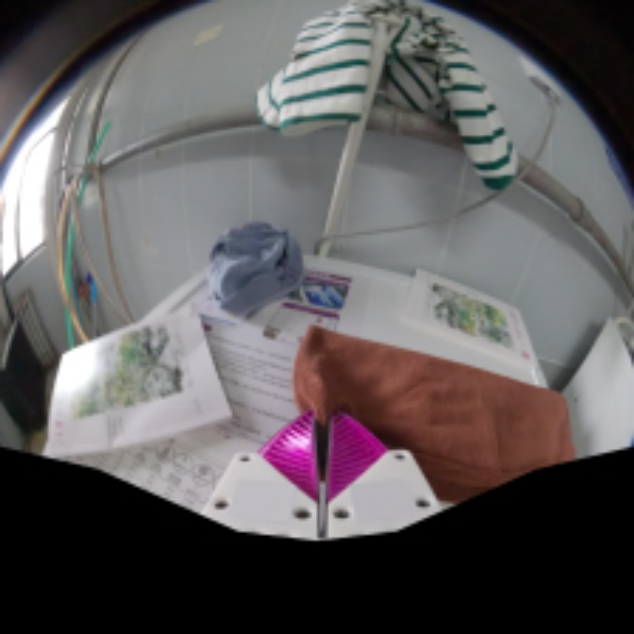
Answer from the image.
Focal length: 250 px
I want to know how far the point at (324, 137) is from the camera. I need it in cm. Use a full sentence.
The distance from the camera to the point at (324, 137) is 35.8 cm.

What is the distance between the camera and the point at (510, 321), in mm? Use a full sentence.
The distance between the lens and the point at (510, 321) is 336 mm.

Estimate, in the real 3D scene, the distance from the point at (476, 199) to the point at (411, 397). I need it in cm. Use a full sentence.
Taking depth into account, the point at (476, 199) and the point at (411, 397) are 37.3 cm apart.

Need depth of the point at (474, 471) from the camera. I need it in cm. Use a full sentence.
Along the camera's viewing axis, the point at (474, 471) is 13.7 cm out.

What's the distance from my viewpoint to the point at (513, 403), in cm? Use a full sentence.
The camera is separated from the point at (513, 403) by 19.7 cm.

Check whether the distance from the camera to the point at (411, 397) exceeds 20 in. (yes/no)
No.

